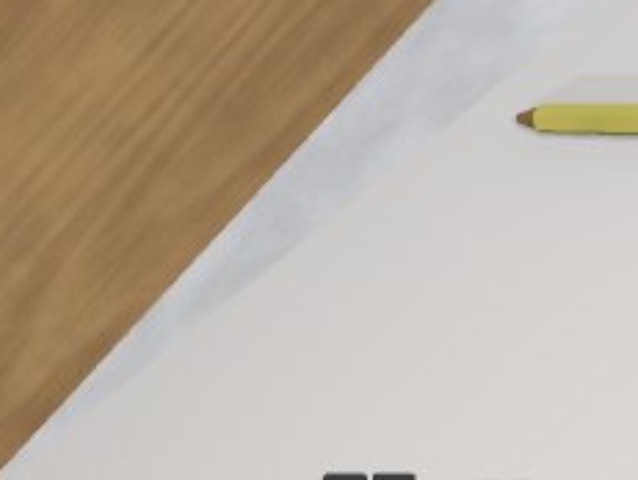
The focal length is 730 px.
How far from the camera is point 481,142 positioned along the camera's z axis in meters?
0.264

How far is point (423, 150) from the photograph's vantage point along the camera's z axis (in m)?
0.284

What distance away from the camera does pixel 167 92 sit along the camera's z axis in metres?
0.657

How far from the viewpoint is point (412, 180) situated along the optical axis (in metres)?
0.277

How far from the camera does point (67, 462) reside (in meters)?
0.315

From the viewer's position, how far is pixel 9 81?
0.609 m

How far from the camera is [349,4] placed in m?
0.692
